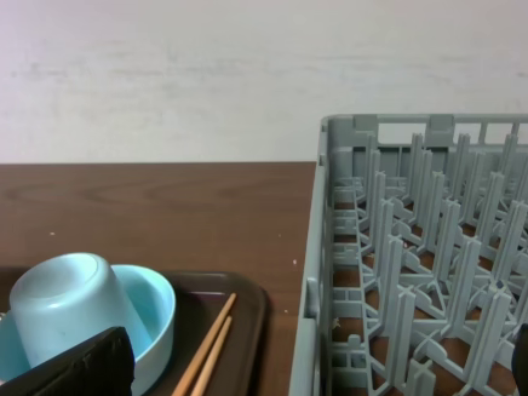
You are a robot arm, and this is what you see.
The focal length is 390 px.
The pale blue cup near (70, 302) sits 20.4 cm from the gripper's fingertips.
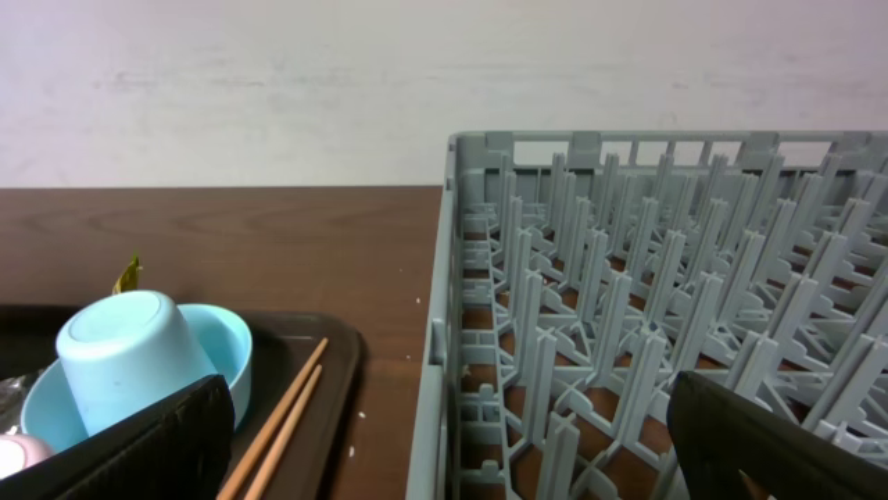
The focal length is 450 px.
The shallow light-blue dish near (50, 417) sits 27.4 cm from the gripper's fingertips.
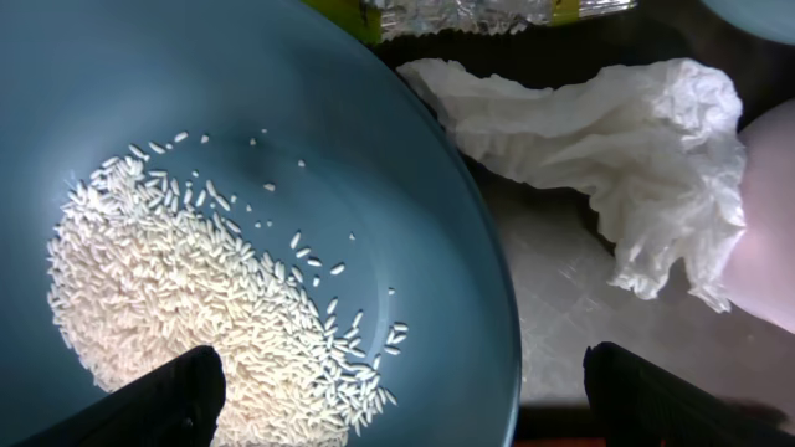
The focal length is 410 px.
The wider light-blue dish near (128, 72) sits 12.9 cm from the gripper's fingertips.
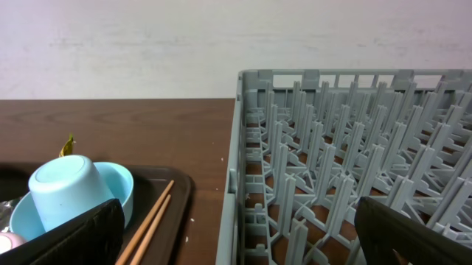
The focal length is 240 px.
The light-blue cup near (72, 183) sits 20.8 cm from the gripper's fingertips.
